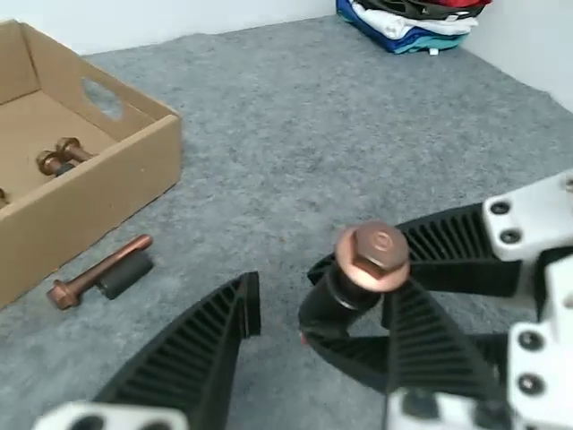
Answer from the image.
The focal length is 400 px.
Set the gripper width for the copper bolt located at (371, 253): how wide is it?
0.019m
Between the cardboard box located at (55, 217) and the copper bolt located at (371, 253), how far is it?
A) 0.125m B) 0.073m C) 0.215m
C) 0.215m
